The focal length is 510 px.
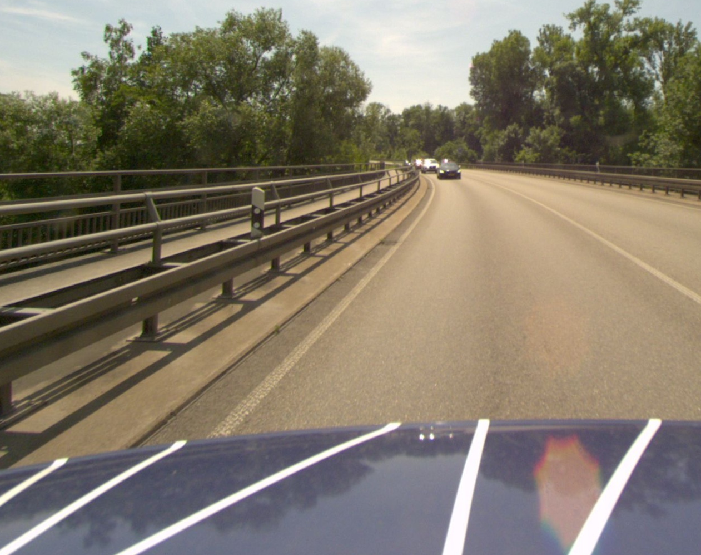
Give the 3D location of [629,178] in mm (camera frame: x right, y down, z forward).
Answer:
(12136, -4023, 19823)

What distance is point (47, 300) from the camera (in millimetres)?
6836

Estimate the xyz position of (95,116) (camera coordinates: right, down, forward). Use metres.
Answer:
(-15.81, -10.59, 36.54)

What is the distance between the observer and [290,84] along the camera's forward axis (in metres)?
36.9

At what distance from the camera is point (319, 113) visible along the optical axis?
134 feet

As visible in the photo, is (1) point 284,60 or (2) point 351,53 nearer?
(1) point 284,60

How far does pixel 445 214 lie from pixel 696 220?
7419mm

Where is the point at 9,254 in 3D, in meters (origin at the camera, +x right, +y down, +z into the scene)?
(-3.85, -0.38, 7.31)

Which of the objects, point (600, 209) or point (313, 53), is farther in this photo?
point (313, 53)

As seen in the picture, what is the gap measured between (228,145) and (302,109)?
7783 millimetres

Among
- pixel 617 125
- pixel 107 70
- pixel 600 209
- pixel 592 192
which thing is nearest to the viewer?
pixel 600 209

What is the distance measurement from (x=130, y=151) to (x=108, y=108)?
7.31 metres

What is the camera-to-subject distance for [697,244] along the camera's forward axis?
8142 millimetres

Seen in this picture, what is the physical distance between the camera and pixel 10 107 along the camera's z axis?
34676 millimetres

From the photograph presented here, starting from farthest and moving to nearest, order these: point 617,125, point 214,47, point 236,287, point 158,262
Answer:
1. point 617,125
2. point 214,47
3. point 158,262
4. point 236,287

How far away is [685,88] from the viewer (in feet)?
120

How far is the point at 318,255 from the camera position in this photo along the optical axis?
9.30 metres

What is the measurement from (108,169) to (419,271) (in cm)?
3499

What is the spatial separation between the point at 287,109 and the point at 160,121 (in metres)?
8.20

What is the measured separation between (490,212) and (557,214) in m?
2.21

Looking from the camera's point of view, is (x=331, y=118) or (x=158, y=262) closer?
(x=158, y=262)

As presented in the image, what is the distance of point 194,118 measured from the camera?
122 ft

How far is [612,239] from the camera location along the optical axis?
926cm
